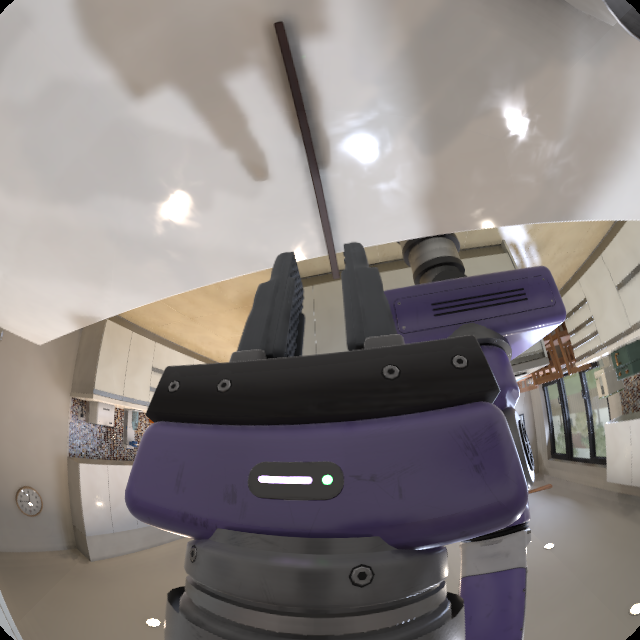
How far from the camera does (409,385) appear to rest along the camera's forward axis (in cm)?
5.8

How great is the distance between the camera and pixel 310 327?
5.336ft

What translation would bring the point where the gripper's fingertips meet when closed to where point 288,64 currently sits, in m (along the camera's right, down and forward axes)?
(-0.016, -0.087, -0.069)

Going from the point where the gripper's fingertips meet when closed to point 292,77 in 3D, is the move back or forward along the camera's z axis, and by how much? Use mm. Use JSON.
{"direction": "back", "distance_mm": 62}

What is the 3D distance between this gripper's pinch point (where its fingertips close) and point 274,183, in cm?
6.8

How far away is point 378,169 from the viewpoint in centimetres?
15.0

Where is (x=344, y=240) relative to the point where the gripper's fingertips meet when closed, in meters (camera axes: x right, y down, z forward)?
(0.019, -0.037, 0.065)

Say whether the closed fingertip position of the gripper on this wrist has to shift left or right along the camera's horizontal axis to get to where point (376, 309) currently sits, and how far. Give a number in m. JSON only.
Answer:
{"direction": "right", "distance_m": 0.019}

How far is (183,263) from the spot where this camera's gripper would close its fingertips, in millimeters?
152

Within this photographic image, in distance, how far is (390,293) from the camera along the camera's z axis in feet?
1.200

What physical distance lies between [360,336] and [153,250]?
0.211 meters

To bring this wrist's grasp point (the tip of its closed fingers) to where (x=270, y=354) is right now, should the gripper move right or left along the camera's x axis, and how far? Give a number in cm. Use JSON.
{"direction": "left", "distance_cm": 1.8}

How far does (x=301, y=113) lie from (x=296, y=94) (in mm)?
12

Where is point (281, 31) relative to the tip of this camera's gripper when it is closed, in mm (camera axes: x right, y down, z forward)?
(-18, -94, -86)

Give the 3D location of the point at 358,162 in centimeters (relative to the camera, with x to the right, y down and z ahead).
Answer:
(2.4, -9.8, 14.5)

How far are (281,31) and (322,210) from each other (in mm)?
122

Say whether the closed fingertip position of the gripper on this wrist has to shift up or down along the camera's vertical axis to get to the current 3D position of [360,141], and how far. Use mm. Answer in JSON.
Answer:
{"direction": "up", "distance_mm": 75}

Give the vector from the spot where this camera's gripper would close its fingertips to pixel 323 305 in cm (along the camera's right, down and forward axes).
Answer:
(2.0, -6.1, 150.8)

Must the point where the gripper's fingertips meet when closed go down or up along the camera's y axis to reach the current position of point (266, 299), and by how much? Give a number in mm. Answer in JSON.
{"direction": "down", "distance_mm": 21}

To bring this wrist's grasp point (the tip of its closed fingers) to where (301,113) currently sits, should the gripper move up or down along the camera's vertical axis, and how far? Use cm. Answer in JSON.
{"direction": "up", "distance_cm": 7.6}
